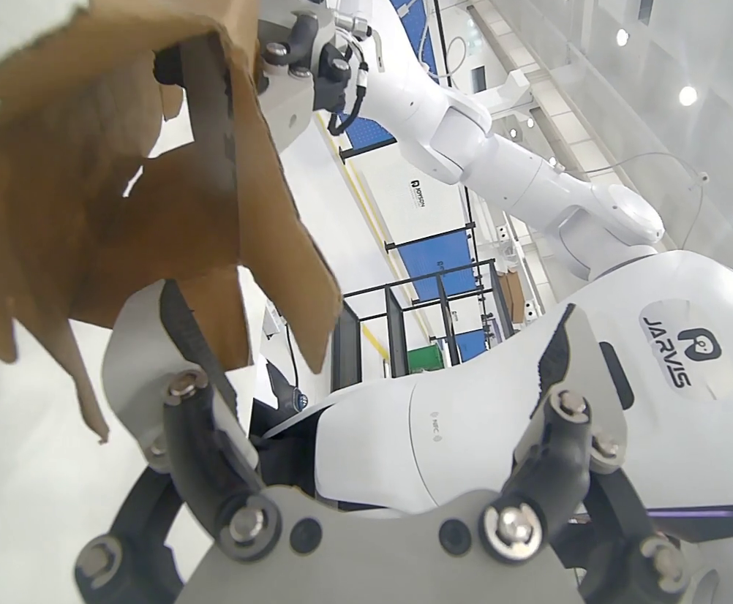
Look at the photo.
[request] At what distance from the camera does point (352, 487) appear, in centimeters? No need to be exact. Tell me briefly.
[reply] The range from the camera to point (352, 487) is 52 cm.
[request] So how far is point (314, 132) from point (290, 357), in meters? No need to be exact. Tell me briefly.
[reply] Point (314, 132) and point (290, 357) are 2.00 m apart.
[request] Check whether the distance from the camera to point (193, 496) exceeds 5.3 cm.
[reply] Yep
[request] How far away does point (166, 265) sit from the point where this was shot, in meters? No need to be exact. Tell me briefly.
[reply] The distance from the camera to point (166, 265) is 0.13 m.
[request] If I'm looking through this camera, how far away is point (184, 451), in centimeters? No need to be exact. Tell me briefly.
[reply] The distance between the lens and point (184, 451) is 7 cm.
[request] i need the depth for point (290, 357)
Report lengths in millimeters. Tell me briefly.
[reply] The camera is separated from point (290, 357) by 1772 mm.
